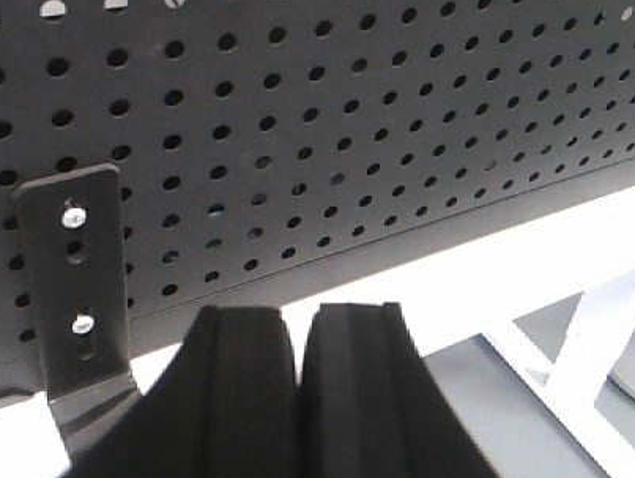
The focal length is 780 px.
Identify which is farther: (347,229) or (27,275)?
(347,229)

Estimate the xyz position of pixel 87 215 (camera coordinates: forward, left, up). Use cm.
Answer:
(22.9, 6.8, 0.7)

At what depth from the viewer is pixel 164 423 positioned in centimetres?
8.2

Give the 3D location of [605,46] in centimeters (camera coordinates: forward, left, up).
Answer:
(30.9, -11.5, 7.7)

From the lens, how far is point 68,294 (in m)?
0.245

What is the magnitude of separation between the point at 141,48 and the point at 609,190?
26.6 cm

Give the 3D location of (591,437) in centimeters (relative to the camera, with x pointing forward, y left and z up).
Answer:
(132.1, -44.4, -32.0)

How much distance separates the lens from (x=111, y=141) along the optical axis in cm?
21.9

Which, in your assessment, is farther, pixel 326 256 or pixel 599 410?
pixel 599 410

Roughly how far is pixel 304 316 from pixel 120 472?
0.788 ft

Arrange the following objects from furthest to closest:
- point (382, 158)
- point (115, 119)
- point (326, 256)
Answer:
point (326, 256) > point (382, 158) > point (115, 119)

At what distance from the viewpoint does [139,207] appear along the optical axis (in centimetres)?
24.1

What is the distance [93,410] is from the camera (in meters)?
0.270

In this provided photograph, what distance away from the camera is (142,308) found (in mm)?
272

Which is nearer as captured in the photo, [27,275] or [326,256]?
[27,275]

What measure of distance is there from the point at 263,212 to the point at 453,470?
0.197 metres

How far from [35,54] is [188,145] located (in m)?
0.057

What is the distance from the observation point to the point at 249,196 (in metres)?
0.262

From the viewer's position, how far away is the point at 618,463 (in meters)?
1.292

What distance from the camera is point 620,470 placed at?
127.9cm

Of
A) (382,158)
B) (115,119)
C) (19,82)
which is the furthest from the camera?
(382,158)

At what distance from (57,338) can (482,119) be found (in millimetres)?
173

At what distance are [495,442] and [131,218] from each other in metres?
1.182
